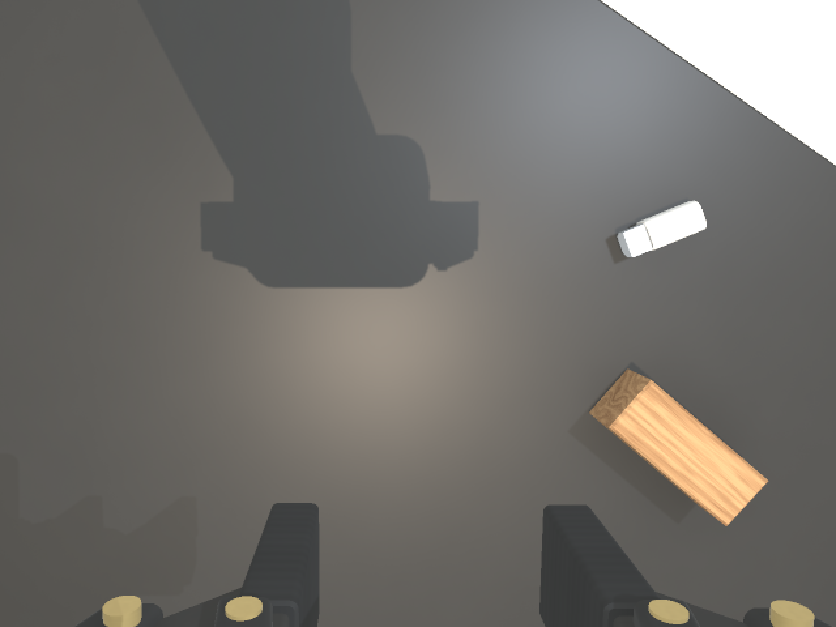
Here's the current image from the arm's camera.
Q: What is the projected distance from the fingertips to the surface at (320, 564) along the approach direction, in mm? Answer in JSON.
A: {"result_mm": 267}
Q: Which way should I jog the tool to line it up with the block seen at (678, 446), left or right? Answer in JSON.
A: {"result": "right"}
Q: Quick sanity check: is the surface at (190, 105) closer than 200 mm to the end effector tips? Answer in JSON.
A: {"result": false}
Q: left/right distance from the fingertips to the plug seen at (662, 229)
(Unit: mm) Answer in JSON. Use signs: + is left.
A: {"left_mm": -152}
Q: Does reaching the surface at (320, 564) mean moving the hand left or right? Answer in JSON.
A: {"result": "left"}
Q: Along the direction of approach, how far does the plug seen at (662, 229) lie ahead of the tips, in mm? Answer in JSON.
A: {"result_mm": 261}
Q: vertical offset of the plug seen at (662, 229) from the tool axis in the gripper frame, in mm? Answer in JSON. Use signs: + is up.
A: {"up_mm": 60}
